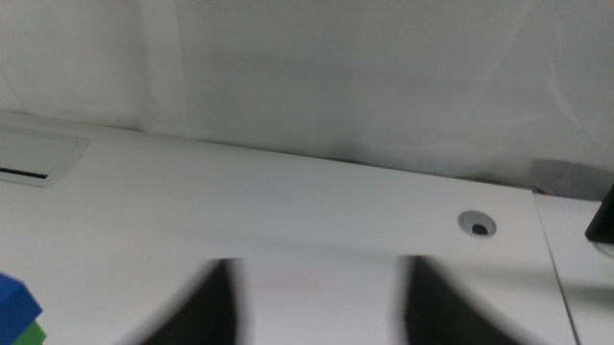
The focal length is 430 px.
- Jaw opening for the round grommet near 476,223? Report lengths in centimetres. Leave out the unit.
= 5.6
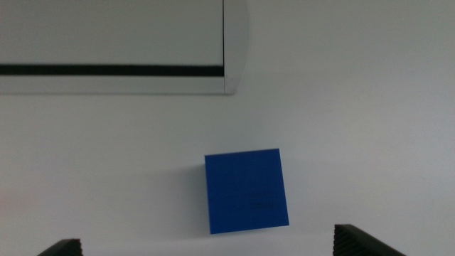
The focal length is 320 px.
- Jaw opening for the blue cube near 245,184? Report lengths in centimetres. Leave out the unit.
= 4.6
